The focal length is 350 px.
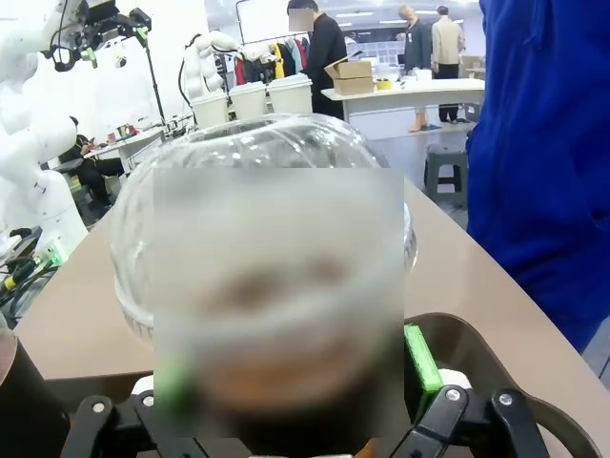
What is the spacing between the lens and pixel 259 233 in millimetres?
86

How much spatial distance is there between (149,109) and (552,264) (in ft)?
8.881

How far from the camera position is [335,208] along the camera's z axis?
8.8 cm

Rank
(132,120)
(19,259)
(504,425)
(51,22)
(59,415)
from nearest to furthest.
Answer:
(504,425), (59,415), (51,22), (19,259), (132,120)

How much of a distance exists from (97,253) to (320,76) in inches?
73.12

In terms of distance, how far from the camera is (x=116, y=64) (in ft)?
7.087

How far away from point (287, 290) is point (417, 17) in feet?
17.118

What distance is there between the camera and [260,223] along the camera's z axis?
8.6 centimetres

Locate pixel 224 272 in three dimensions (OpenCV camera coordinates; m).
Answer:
(-0.021, 0.009, 0.086)

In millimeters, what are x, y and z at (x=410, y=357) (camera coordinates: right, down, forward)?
(36, 41, 111)

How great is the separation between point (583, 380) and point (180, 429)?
253 mm

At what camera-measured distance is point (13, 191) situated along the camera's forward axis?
66.1 centimetres

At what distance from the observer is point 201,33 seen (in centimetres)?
209.1

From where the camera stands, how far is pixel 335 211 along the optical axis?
0.088 m

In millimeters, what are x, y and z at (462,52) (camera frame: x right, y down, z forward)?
(2418, -2869, 4404)

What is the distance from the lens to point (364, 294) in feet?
0.291

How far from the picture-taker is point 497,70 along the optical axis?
0.364 meters

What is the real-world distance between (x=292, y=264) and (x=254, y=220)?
0.58 inches

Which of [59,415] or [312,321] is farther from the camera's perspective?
[59,415]

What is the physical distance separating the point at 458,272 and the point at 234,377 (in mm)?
282

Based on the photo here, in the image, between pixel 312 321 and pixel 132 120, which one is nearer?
pixel 312 321

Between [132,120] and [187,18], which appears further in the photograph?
[187,18]

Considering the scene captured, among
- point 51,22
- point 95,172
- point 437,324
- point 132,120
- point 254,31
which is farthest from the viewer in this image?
point 254,31
